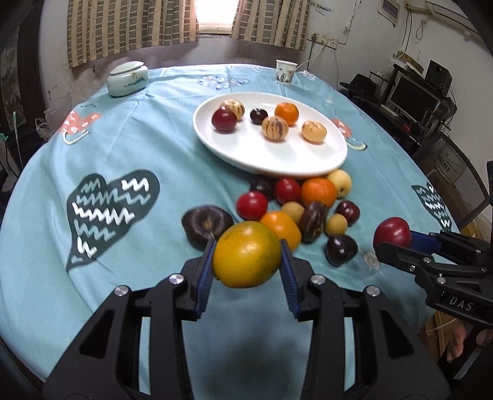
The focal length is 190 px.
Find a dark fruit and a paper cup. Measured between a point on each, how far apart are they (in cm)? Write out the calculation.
Dark fruit: pixel (204, 222), depth ≈ 16.9 cm
Paper cup: pixel (285, 68), depth ≈ 50.9 cm
Gap in the image plane ≈ 46.9 cm
Depth gap = 50.9 − 16.9 = 34.0 cm
Total distance = √(gap in the image plane² + depth gap²) = √(46.9² + 34.0²) = 57.9 cm
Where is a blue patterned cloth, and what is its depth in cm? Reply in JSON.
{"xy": [137, 167], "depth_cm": 23.1}
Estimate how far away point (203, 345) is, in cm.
11.2
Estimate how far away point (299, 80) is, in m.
0.618
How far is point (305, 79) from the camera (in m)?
0.631
